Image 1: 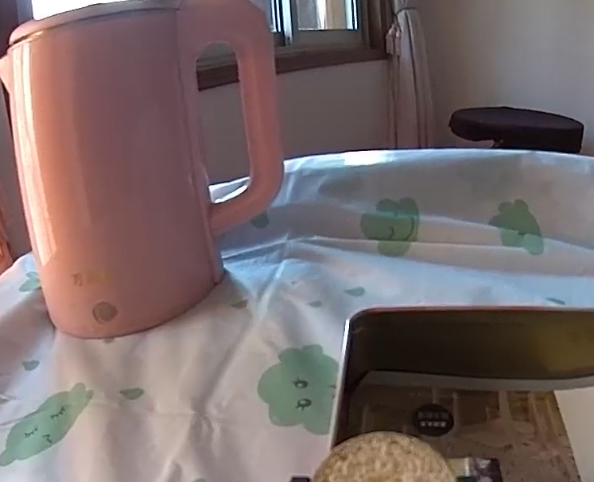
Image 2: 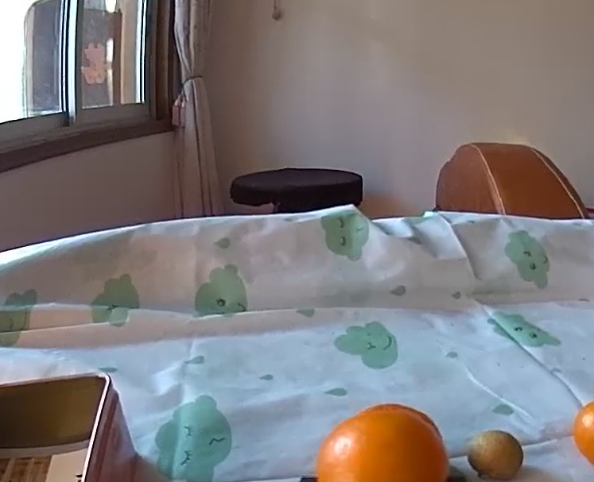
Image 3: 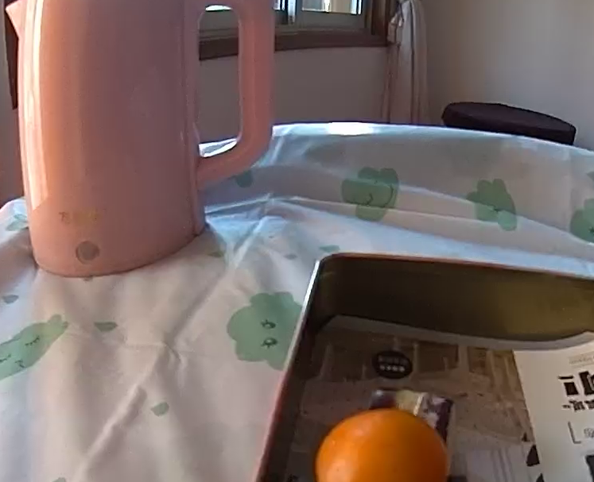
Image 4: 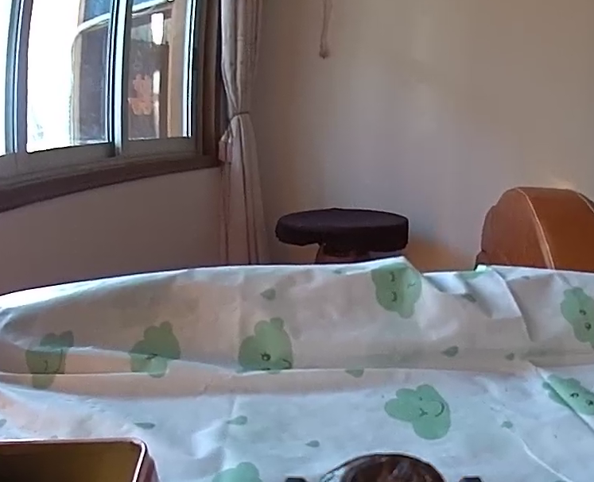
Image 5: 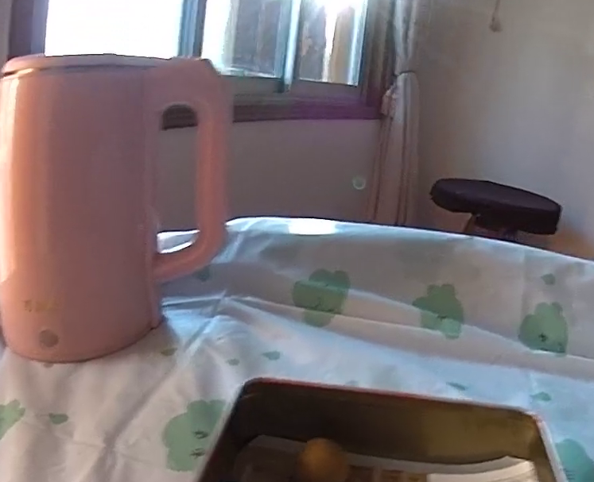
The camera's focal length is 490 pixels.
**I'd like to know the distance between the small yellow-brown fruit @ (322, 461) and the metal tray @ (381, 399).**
42 mm

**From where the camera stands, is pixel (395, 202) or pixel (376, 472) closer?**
Pixel (376, 472)

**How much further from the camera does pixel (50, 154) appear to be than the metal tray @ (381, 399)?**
78 mm

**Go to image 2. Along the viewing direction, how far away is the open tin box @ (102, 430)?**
185 mm

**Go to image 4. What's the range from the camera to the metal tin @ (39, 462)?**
208 mm

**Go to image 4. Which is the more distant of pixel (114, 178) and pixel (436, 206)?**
Pixel (436, 206)

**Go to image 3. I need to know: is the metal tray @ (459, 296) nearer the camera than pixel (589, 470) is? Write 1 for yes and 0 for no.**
0

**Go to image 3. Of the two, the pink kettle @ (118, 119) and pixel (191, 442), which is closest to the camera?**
Pixel (191, 442)

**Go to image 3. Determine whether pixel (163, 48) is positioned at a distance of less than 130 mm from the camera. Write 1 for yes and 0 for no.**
0

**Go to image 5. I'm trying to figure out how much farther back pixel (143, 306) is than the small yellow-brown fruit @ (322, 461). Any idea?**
157 mm

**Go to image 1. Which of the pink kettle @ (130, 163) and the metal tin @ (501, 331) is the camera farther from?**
The pink kettle

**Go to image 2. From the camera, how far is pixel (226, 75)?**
2542 mm

